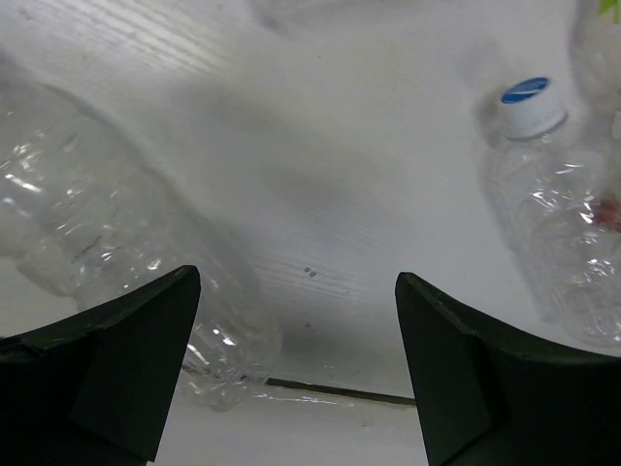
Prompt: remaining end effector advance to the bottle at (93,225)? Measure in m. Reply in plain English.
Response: The approach-axis offset between the TCP and the bottle at (93,225) is 0.047 meters.

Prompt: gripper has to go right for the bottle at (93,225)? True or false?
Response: false

